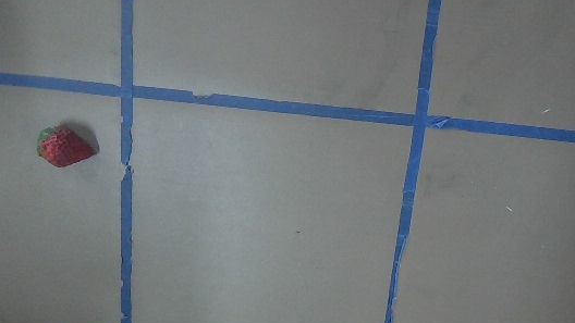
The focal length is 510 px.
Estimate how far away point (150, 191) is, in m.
0.43
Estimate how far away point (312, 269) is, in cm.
45.2
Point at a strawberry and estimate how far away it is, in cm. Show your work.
Location: (59, 144)
Opposite edges: (52, 164), (75, 132)
Apparent size = √((75 - 52)² + (164 - 132)²) = 39 px
True size ≈ 3.1 cm
Depth = focal length × true size / apparent size = 510 × 3.1 / 39 = 40.5 cm
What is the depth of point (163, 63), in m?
0.41
